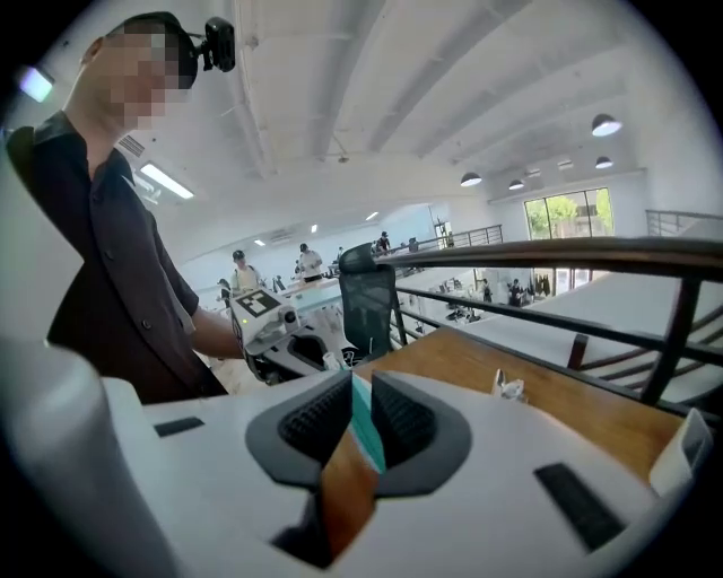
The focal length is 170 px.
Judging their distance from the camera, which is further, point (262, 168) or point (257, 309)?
point (262, 168)

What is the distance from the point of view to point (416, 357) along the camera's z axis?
520mm

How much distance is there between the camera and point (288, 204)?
3556 millimetres

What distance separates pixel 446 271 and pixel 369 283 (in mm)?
4982

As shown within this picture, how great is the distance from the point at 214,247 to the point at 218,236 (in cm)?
27.6

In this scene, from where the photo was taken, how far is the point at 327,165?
3638 millimetres

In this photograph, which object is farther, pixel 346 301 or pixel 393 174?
pixel 393 174

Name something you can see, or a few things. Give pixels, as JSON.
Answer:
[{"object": "teal fabric", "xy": [364, 430]}]

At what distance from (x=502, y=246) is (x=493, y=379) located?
0.399 metres

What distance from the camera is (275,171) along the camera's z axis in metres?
3.063

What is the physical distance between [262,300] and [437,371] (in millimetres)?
471

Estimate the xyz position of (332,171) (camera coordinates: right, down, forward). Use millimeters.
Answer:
(-685, -2793, 3717)

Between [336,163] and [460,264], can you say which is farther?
[336,163]

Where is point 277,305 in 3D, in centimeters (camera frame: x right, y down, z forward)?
(-12.5, 3.2, 24.0)

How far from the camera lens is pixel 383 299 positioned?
37.52 inches

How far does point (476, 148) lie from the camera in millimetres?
3551

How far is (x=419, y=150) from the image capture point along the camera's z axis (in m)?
3.979

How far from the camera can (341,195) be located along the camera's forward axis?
392.1cm
